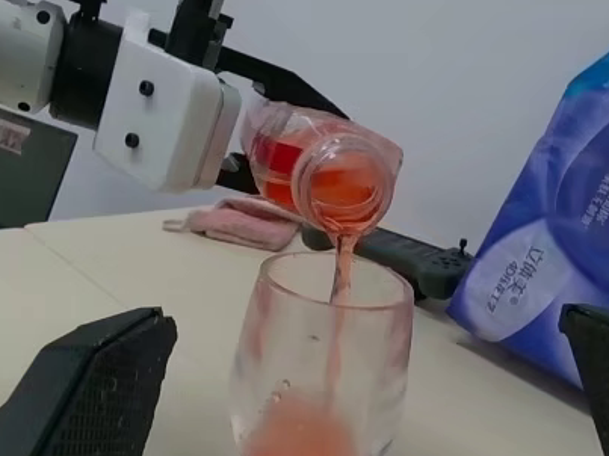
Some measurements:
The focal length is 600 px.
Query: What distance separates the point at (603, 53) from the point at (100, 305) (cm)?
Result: They're about 57.5 cm apart.
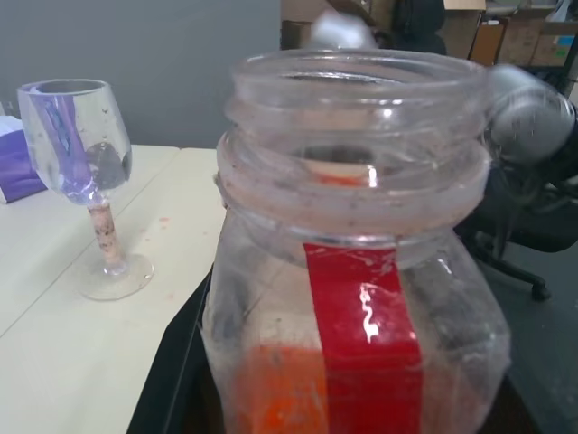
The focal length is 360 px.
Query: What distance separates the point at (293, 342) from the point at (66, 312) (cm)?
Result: They're about 32.0 cm apart.
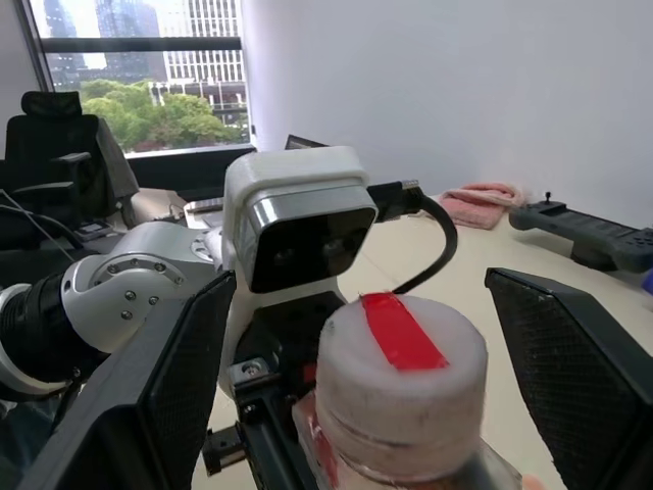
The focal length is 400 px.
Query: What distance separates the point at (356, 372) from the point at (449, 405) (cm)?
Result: They're about 2.0 cm apart.
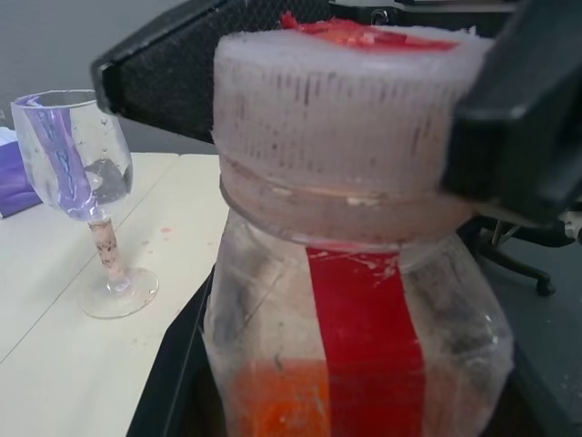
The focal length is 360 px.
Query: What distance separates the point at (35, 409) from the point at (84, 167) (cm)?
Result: They're about 17.0 cm apart.
